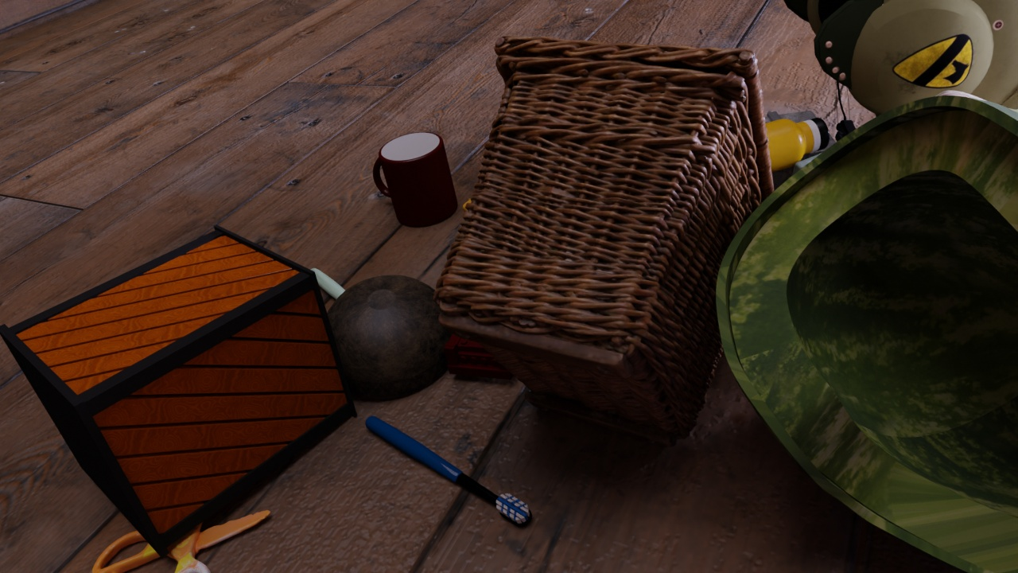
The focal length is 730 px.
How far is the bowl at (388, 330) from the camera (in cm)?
62.8
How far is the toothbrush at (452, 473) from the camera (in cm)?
53.5
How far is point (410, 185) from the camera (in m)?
0.80
